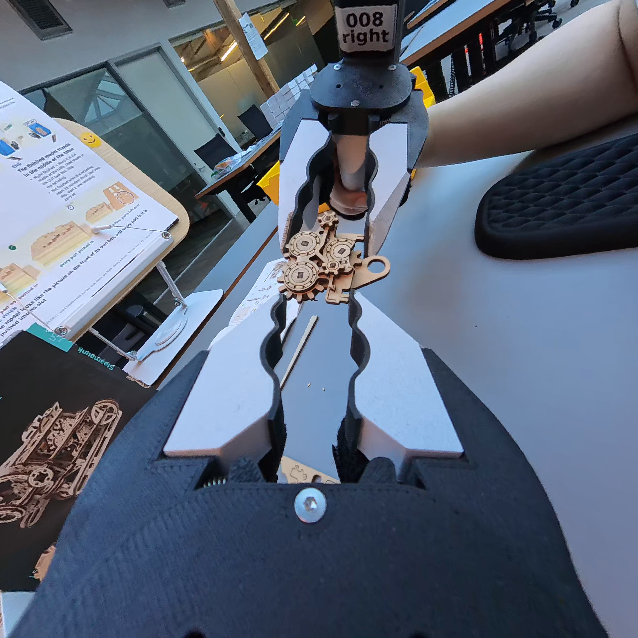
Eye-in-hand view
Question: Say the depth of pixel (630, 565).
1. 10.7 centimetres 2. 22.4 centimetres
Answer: 1.

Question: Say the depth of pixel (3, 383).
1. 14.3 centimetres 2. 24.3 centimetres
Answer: 2.

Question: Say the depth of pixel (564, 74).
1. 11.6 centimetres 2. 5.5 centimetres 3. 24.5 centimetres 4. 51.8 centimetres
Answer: 3.

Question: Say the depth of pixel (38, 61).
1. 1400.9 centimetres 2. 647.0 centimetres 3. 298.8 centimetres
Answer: 3.

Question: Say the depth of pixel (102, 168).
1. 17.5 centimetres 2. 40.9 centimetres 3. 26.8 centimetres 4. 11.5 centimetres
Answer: 2.

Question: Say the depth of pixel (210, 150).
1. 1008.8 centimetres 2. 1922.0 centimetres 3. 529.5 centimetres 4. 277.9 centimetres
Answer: 4.

